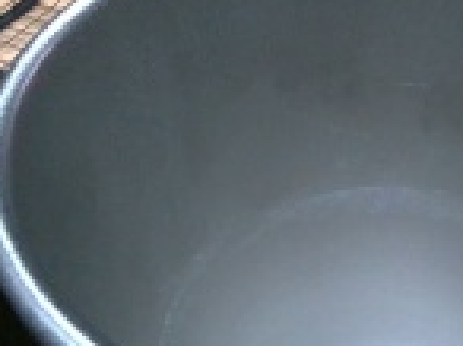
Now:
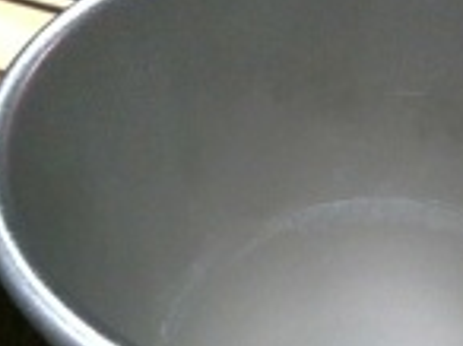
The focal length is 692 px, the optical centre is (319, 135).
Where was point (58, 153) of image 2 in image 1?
on the gripper
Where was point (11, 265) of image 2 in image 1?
on the gripper
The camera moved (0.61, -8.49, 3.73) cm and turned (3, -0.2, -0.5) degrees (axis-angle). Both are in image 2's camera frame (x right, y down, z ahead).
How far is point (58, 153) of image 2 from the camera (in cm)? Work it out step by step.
Same point in image 1: it moves with the camera, so can't triangulate
Estimated depth ≈ 8.0 cm
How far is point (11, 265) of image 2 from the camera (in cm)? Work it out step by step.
Same point in image 1: it moves with the camera, so can't triangulate
Estimated depth ≈ 5.7 cm
